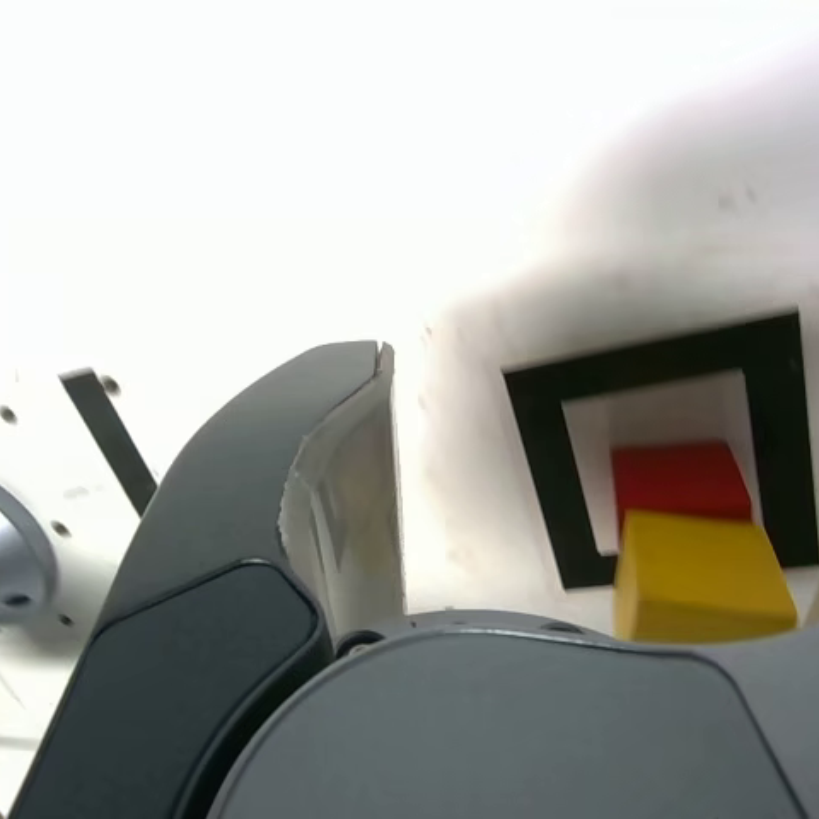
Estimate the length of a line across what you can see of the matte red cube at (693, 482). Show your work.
Physical span ≈ 4.0 cm
Opposite edges: (616, 490), (742, 478)
Span in pixels = √((742 - 616)² + (490 - 478)²) = 127 px
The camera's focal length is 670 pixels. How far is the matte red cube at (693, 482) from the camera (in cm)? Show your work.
Depth = focal length · physical span / span in pixels = 670 · 4.0 / 127 = 21.1 cm
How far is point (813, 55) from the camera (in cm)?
18.1
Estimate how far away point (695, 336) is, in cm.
22.4
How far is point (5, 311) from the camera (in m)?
0.286
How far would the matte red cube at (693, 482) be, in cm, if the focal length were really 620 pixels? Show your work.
Depth = focal length · physical span / span in pixels = 620 · 4.0 / 127 = 19.5 cm
